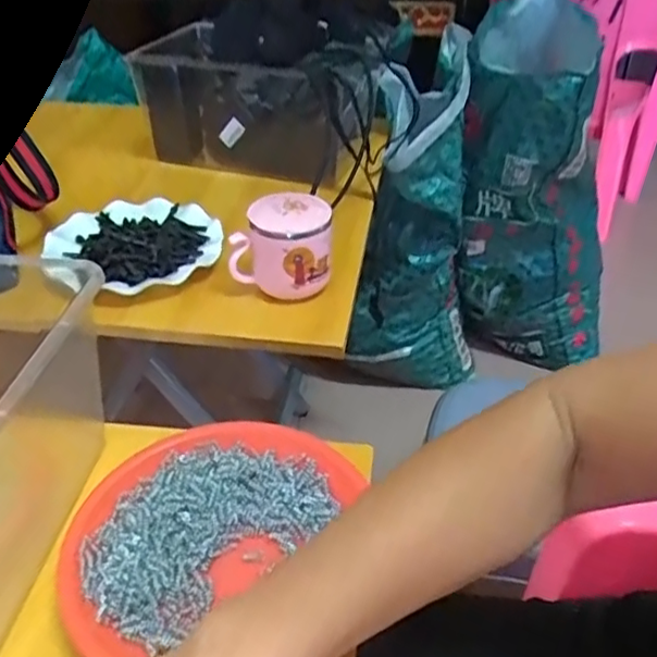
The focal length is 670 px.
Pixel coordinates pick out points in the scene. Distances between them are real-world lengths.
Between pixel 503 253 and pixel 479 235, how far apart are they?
0.204 feet

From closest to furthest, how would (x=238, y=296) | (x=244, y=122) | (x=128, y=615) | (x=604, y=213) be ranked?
(x=128, y=615), (x=238, y=296), (x=244, y=122), (x=604, y=213)

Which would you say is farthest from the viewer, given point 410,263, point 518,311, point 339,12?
point 518,311

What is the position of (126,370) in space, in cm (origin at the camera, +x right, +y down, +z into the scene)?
(-26.9, 5.6, 89.3)

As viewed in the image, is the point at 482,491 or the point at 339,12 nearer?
the point at 482,491

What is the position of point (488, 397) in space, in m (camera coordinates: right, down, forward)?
(0.202, 0.087, 0.844)

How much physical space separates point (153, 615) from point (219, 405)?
2.663ft

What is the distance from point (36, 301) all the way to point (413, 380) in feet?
2.569

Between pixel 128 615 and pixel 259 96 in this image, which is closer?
pixel 128 615

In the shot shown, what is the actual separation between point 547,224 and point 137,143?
2.446 feet

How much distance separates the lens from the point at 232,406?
1.204m

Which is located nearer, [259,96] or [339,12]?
[339,12]

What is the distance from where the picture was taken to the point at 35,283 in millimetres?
631

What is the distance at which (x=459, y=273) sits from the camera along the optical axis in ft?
4.144

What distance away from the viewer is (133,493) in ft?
1.480

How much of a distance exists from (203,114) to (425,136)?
1.020 feet

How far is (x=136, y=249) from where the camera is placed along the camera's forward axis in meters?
0.679

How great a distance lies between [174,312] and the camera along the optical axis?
0.644 metres

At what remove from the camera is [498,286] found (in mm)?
1238

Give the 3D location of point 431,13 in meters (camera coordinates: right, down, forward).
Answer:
(0.172, -0.526, 1.120)

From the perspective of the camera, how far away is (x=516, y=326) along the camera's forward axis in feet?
4.207

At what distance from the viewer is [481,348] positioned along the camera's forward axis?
1.344m

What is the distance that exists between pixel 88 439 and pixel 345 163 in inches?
18.68
